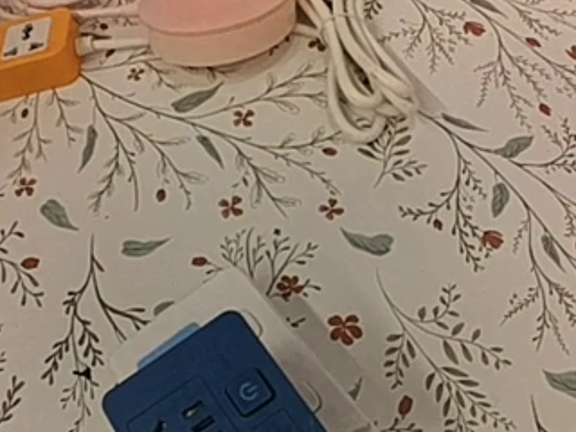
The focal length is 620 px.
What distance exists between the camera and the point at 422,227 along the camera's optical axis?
321 millimetres

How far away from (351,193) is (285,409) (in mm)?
167

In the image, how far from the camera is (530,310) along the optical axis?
0.959 ft

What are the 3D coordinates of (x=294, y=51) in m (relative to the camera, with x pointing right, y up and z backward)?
(0.003, 0.108, -0.393)

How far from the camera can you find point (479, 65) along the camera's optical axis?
0.379 metres

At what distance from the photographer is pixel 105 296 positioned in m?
0.314

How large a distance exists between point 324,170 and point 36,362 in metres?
0.188

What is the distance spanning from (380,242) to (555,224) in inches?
3.90

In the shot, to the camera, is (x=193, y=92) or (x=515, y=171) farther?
(x=193, y=92)

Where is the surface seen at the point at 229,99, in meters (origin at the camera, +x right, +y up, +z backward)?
(-0.036, 0.072, -0.376)

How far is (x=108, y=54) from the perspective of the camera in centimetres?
40.8

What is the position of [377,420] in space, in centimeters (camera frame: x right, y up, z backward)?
(4.1, -9.4, -27.2)

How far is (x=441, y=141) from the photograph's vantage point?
34.9 cm

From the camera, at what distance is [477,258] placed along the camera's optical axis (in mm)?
310

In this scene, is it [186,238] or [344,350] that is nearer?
[344,350]

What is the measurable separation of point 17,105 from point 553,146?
13.72 inches

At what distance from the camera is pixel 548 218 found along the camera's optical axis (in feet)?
1.045

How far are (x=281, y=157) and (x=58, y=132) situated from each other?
0.483ft

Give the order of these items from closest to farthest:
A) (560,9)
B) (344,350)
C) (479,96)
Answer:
(344,350) < (479,96) < (560,9)

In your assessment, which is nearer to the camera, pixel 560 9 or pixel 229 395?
pixel 229 395

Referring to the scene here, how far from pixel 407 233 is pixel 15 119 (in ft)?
0.875

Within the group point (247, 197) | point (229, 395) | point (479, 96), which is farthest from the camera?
point (479, 96)

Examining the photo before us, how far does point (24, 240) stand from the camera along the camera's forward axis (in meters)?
0.336
